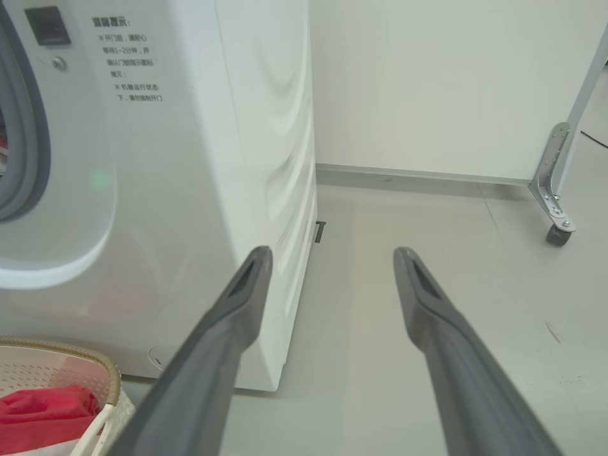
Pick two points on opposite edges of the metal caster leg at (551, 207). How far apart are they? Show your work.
Physical size ≈ 24.7 cm
Edges: (548, 141), (554, 244)
Apparent size = √((554 - 548)² + (244 - 141)²) = 103 px
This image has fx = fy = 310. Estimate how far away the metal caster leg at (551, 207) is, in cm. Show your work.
Distance from the camera = focal length · physical size / apparent size = 310 · 24.7 / 103 = 74.3 cm
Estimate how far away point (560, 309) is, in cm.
57.9
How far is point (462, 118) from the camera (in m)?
0.71
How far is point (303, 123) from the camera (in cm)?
54.7
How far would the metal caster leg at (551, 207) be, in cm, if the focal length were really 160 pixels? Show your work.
Distance from the camera = focal length · physical size / apparent size = 160 · 24.7 / 103 = 38.4 cm
